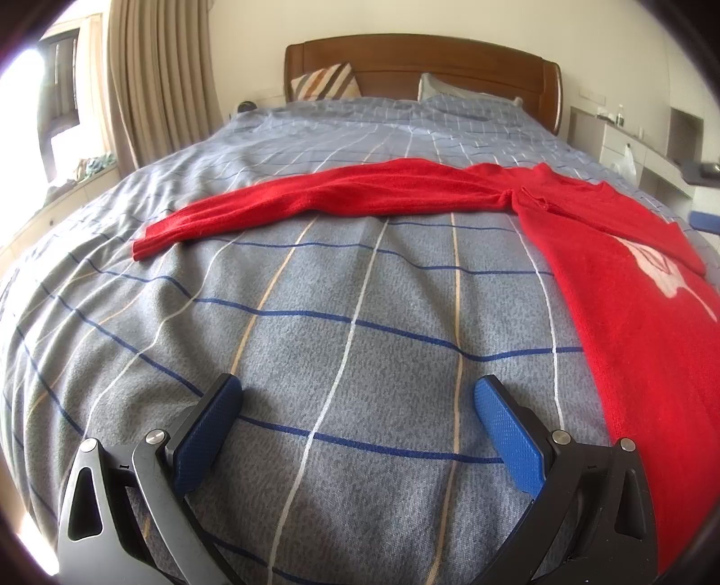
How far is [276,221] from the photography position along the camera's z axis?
19.0 centimetres

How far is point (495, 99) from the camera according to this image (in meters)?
1.10

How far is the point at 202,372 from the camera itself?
0.320 ft

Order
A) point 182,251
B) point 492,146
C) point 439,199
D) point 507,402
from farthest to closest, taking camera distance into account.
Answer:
1. point 492,146
2. point 439,199
3. point 182,251
4. point 507,402

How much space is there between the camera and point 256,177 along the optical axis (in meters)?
0.28

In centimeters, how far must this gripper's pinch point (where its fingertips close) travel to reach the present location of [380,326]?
3.2

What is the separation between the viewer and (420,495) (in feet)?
0.20

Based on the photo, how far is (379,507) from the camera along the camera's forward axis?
6.1 cm

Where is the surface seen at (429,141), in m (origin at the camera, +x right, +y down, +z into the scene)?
(0.146, -0.313, 0.478)

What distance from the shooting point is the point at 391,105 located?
1.05m

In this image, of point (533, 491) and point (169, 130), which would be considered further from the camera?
point (169, 130)

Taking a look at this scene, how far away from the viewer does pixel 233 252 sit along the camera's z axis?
0.16 metres

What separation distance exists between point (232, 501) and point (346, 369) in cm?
6.1

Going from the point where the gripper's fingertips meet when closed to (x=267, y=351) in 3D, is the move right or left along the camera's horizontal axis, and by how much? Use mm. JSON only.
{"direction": "left", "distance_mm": 35}

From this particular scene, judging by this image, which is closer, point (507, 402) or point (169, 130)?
point (507, 402)

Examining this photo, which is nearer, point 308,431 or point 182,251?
point 308,431

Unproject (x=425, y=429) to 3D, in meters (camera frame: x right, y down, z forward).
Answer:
(0.021, 0.040, 0.078)

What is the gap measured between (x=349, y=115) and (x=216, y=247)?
1.02 metres

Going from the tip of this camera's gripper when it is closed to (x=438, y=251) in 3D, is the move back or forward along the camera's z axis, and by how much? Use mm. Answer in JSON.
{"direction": "forward", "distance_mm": 25}

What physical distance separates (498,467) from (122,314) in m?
0.20

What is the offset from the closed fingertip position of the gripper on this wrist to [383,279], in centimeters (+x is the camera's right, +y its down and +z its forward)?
(1.3, -4.4, 0.4)

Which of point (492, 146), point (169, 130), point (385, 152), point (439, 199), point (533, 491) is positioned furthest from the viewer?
point (169, 130)

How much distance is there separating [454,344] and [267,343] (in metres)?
0.07

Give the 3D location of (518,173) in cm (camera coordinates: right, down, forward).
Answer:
(22.5, -17.4, 31.1)

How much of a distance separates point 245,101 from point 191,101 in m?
0.46

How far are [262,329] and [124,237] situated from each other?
0.24 meters

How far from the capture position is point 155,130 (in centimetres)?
120.5
